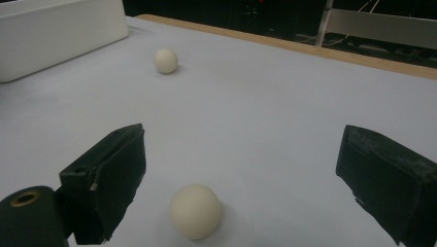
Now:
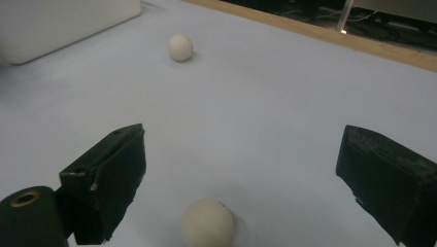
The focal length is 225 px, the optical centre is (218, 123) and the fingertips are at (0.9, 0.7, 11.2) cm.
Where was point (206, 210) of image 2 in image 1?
[194, 194]
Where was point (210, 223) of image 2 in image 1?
[198, 206]
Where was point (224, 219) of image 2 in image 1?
[211, 202]
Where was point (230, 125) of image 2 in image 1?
[217, 126]
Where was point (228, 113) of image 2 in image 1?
[215, 116]
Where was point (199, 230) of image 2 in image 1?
[187, 213]
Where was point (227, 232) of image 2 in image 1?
[214, 215]
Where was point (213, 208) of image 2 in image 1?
[201, 192]
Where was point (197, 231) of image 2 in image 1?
[185, 214]
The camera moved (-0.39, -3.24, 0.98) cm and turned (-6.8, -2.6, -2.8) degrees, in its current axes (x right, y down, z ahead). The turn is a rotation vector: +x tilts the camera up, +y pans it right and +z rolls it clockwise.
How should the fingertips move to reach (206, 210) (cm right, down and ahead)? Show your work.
In image 1: (194, 194)
Lens distortion: small
With the camera's turn undone = (194, 194) rotated by (6.8, 2.6, 2.8) degrees = (202, 164)
Shift in y = 164 − 210 = -46 px
Pixels from centre = 164 − 123 = 41 px
Depth = (focal length × move down − pixels from centre × move ahead) / shift = (225 × (-3.24) − 41 × 0.98) / (-46) = (-729 − 40.18) / (-46) = -769.18 / (-46) = 16.7 cm
Right of the camera = (x − centre x) × depth / focal length = (206 − 218) × 16.7 / 225 = -0.9 cm
Down from the camera = (y − centre y) × depth / focal length = (210 − 123) × 16.7 / 225 = 6.5 cm
Offset = (right, down, depth) − fingertips = (-0.9, 6.5, 16.7) − (0.9, 0.7, 11.2) = (-1.8, 5.8, 5.5) cm
Between the fingers? no
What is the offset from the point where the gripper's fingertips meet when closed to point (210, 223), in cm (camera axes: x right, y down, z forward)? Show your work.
In image 1: (198, 206)
Lens distortion: small
With the camera's turn undone = (198, 206) rotated by (6.8, 2.6, 2.8) degrees = (206, 176)
Shift in y = 176 − 223 = -47 px
Pixels from centre = 176 − 123 = 53 px
Depth = (focal length × move down − pixels from centre × move ahead) / shift = (225 × (-3.24) − 53 × 0.98) / (-47) = (-729 − 51.94) / (-47) = -780.94 / (-47) = 16.6 cm
Right of the camera = (x − centre x) × depth / focal length = (210 − 218) × 16.6 / 225 = -0.6 cm
Down from the camera = (y − centre y) × depth / focal length = (223 − 123) × 16.6 / 225 = 7.4 cm
Offset = (right, down, depth) − fingertips = (-0.6, 7.4, 16.6) − (0.9, 0.7, 11.2) = (-1.5, 6.7, 5.4) cm
Between the fingers? no
